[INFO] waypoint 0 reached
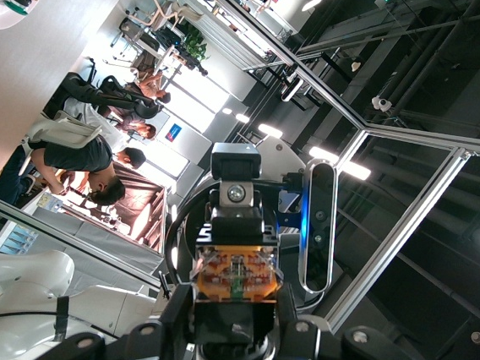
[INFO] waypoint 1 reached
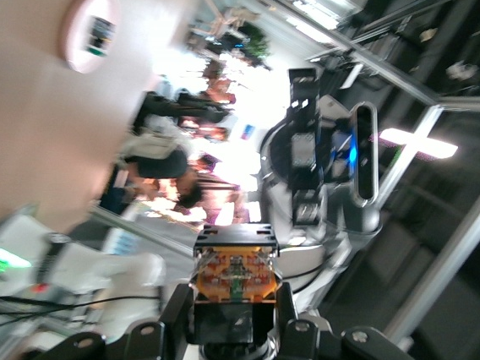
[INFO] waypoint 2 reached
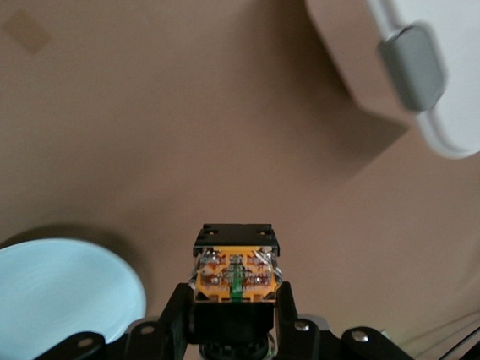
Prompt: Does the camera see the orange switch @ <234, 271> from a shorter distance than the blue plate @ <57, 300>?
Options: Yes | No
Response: Yes

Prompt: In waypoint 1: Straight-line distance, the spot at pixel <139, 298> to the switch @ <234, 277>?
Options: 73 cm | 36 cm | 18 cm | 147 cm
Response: 73 cm

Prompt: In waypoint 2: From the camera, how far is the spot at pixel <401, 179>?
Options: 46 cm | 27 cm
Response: 46 cm

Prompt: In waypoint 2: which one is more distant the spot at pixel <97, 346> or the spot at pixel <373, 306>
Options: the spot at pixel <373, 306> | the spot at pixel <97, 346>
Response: the spot at pixel <373, 306>

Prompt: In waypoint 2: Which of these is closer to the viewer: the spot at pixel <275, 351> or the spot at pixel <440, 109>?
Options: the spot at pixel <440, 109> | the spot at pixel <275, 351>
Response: the spot at pixel <275, 351>

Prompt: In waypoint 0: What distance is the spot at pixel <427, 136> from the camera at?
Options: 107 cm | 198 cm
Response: 107 cm

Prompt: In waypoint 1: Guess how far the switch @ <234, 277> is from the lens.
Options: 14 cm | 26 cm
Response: 14 cm

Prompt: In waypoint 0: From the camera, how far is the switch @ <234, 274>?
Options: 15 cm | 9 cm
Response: 15 cm

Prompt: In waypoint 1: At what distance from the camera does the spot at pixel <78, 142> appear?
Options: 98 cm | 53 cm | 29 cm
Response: 98 cm

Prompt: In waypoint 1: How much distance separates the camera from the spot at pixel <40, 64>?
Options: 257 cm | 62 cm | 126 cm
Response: 62 cm

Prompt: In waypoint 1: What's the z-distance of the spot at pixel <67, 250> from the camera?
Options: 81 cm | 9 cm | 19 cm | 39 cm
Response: 81 cm

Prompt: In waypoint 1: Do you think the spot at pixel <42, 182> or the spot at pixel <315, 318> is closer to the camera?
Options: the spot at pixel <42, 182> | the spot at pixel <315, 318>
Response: the spot at pixel <315, 318>

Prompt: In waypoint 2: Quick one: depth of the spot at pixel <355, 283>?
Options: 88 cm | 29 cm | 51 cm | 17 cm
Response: 51 cm

